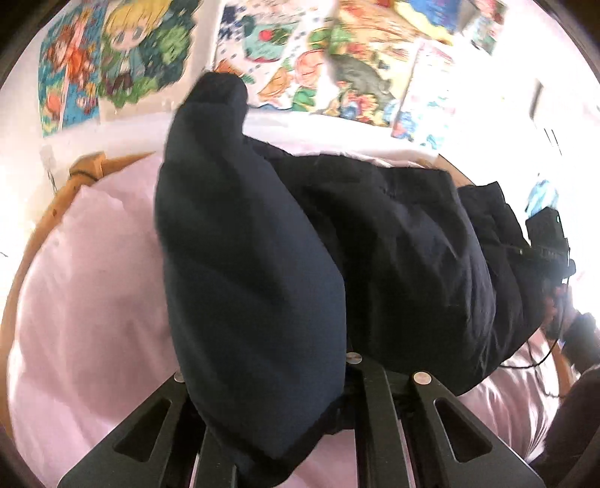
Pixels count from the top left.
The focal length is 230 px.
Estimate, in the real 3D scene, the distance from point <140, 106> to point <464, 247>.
630mm
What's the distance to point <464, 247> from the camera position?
139mm
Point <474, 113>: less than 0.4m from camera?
no
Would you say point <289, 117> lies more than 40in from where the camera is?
no
